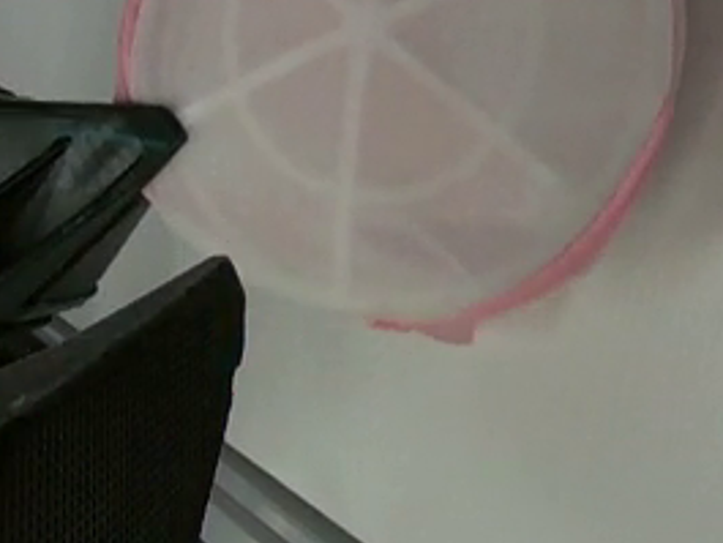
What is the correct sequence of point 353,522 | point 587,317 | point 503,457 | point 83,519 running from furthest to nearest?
point 353,522
point 503,457
point 587,317
point 83,519

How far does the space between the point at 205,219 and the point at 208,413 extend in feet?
0.56

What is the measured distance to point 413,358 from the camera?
390 millimetres

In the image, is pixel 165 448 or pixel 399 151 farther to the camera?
pixel 399 151

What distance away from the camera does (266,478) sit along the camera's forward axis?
0.47 m

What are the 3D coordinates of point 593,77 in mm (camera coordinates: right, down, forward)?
(58, -49, 262)

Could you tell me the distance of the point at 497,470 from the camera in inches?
14.34

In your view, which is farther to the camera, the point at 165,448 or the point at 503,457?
the point at 503,457

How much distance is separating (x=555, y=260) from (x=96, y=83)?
32.8 cm

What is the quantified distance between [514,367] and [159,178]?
0.416 ft

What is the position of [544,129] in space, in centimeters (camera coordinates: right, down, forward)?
(4.6, -3.6, 26.7)

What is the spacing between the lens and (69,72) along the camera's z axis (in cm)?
56.5

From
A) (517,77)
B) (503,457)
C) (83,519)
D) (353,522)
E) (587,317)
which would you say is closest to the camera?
(83,519)

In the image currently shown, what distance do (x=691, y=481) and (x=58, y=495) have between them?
23.7cm

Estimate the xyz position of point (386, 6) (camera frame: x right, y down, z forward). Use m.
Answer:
(0.006, -0.067, 0.270)

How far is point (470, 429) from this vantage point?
37.2cm

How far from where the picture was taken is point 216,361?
14.6cm

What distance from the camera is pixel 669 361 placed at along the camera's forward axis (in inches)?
12.00

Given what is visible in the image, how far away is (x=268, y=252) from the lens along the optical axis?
0.30 meters

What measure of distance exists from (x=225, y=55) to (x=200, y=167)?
32 mm

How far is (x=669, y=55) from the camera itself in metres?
0.26

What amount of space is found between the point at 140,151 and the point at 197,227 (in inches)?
1.03

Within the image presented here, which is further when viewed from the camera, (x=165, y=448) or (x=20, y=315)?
(x=20, y=315)
